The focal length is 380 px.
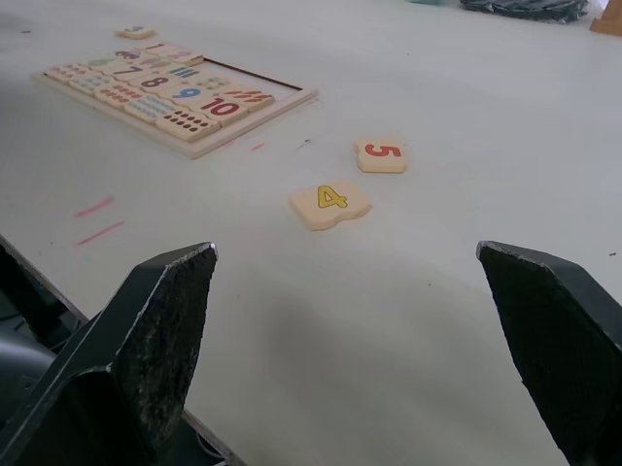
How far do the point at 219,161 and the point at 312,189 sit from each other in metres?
0.06

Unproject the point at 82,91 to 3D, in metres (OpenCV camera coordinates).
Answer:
(-0.175, -0.105, 0.286)

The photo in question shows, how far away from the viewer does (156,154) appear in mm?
226

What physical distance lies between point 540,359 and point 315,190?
141 millimetres

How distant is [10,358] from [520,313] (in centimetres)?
48.1

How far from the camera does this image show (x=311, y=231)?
179 millimetres

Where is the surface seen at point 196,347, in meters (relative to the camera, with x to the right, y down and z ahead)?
(-0.026, 0.027, 0.086)

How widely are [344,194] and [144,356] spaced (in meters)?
0.15

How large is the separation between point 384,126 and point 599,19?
42.8cm

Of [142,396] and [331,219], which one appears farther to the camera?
[331,219]

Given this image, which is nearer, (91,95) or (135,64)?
(91,95)

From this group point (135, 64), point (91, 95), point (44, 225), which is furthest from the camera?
point (135, 64)

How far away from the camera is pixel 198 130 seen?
0.24m

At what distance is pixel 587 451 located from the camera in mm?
63

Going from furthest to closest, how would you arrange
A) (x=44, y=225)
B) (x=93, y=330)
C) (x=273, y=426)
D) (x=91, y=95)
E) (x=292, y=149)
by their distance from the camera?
(x=91, y=95) > (x=292, y=149) > (x=44, y=225) > (x=273, y=426) > (x=93, y=330)

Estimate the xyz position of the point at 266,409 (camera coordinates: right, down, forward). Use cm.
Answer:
(-1.3, 5.6, 11.6)

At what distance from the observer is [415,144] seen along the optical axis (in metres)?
0.24

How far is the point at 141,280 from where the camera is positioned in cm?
7.0

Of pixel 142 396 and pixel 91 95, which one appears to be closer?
pixel 142 396

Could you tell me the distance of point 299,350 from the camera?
13.1cm

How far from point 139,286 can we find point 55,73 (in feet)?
1.09

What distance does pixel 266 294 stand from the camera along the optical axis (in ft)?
0.49

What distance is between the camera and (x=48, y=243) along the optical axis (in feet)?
0.55
